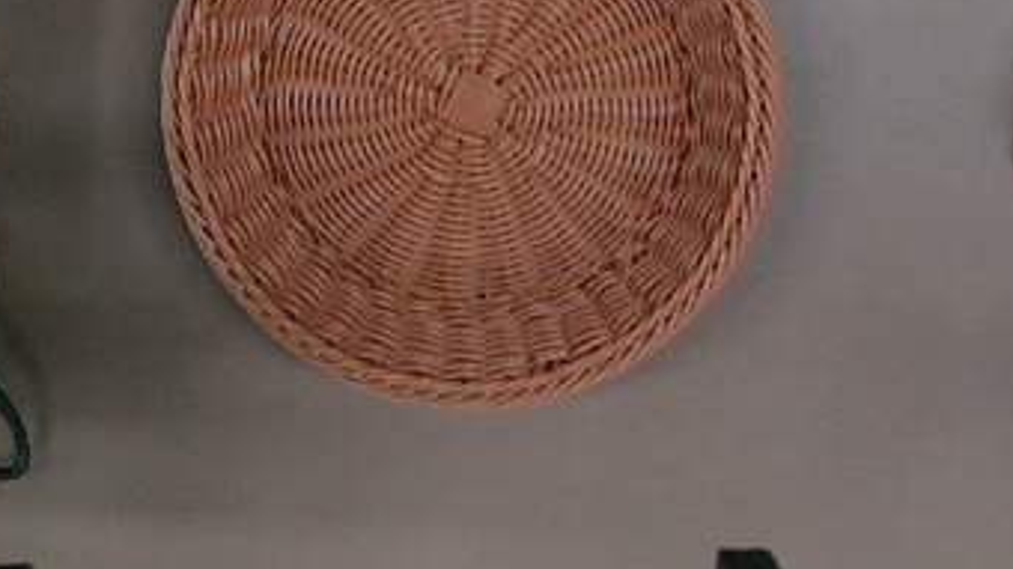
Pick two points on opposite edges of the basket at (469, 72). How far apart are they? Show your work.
Physical size ≈ 29.1 cm
Edge pixels: (165, 102), (776, 102)
Apparent size = 776 − 165 = 611 px
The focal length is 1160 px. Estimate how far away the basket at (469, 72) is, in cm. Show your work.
Depth = focal length × physical size / apparent size = 1160 × 29.1 / 611 = 55.2 cm
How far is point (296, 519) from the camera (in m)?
0.656
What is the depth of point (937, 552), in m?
0.663
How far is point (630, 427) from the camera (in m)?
0.645
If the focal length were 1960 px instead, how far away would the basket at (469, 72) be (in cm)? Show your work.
Depth = focal length × physical size / apparent size = 1960 × 29.1 / 611 = 93.3 cm
